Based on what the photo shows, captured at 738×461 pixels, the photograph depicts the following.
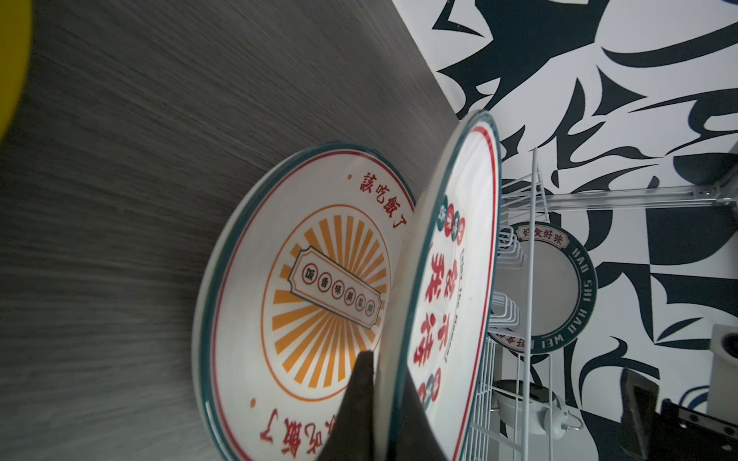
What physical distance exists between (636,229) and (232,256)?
856mm

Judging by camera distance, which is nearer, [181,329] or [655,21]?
[181,329]

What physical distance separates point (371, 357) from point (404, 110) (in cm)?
26.0

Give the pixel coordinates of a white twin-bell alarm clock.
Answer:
(535, 407)

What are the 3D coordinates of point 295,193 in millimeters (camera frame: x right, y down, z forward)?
(-46, -15, 147)

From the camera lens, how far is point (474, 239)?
0.181m

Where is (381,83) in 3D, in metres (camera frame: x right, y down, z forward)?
(0.005, -0.128, 0.255)

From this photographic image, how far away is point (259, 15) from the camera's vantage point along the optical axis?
0.153 meters

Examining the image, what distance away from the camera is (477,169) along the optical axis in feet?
0.516

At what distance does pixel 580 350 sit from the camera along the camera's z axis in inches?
24.59

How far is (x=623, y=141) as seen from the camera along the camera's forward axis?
0.493 metres

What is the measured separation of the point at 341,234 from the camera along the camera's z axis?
0.605 feet

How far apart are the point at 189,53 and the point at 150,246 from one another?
0.087 metres

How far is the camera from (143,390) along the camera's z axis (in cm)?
10.9

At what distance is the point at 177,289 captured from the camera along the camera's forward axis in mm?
119

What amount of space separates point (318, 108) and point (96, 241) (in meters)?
0.140

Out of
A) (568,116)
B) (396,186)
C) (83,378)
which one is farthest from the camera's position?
(568,116)

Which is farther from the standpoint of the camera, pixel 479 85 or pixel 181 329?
pixel 479 85

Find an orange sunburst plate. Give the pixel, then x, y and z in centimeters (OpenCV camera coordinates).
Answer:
[319, 287], at (-3.7, 4.0, 16.9)
